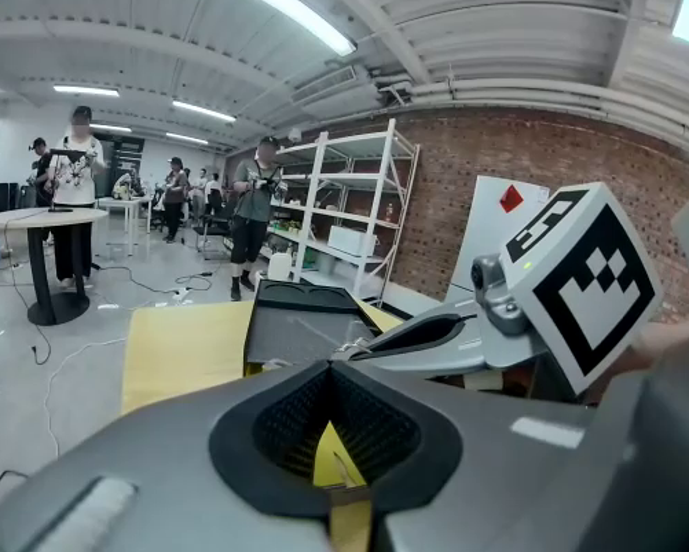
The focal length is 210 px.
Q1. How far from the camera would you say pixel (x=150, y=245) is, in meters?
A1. 2.49 m.

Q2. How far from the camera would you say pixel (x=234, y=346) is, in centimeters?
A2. Depth: 36 cm.

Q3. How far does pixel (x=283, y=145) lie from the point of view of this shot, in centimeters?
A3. About 334 cm.

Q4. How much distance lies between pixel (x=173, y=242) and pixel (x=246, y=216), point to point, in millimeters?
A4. Somewhere around 2368 mm.

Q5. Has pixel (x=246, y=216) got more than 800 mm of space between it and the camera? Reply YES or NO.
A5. YES

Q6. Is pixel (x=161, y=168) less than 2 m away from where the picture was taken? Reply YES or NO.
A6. NO

